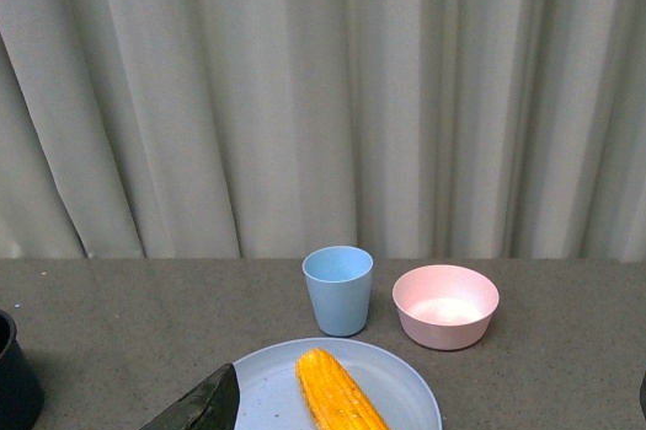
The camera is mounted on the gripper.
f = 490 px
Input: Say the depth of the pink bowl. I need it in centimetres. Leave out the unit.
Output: 60.4
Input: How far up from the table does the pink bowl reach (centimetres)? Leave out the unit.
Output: 4.5
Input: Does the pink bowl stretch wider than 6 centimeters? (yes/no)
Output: yes
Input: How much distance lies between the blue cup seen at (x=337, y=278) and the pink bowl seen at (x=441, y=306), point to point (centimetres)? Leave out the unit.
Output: 13.2
